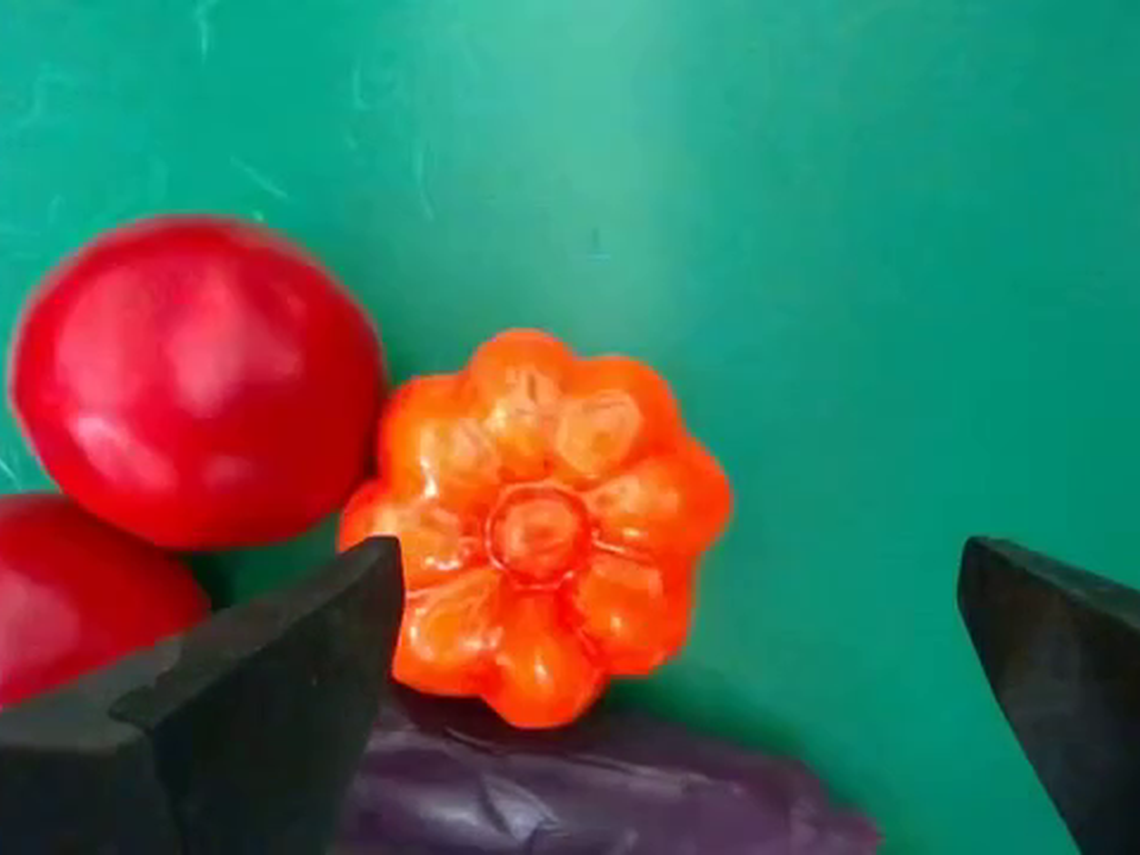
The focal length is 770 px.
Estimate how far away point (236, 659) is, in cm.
6.9
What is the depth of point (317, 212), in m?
0.189
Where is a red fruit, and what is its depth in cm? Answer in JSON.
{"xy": [195, 383], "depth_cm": 13.7}
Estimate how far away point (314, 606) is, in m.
0.082
